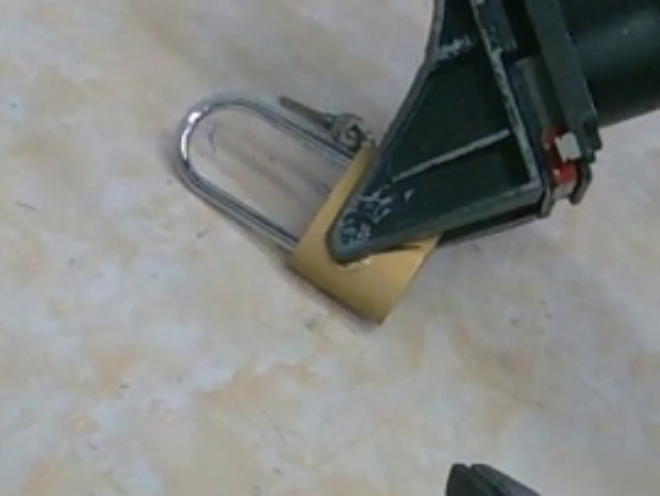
Estimate the camera's range to the point at (491, 337).
Answer:
Around 46.1cm
What's the camera depth reading for the point at (271, 332)?
Answer:
Around 40.6cm
Is the point at (18, 187) nearer the camera than the point at (580, 386) is?
Answer:
Yes
distance from camera to the point at (99, 224)?
Answer:
Around 40.3cm
If you stretched a string from the point at (484, 180) straight to the point at (99, 224), how long would it be?
Answer:
Around 14.4cm
I want to know how far the point at (580, 386) is from the point at (18, 187).
Answer:
Around 24.6cm
Say the depth of the point at (484, 180).
Answer:
Around 40.6cm
The point at (271, 332) from the point at (398, 433), distance?
Answer:
Around 6.0cm
